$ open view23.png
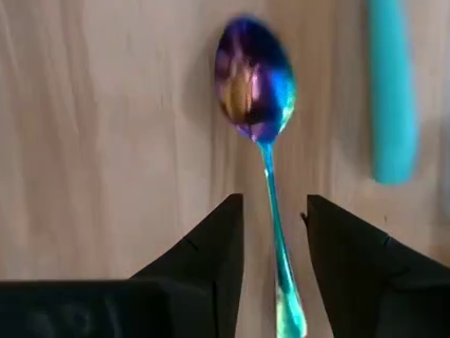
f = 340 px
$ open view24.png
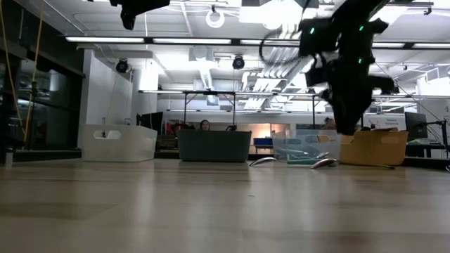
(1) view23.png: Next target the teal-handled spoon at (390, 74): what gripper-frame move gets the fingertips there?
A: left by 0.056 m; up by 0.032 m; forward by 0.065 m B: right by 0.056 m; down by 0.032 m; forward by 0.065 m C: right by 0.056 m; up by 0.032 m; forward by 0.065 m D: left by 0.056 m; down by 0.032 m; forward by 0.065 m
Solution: C
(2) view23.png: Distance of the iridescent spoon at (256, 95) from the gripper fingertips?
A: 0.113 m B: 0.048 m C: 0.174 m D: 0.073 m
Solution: B
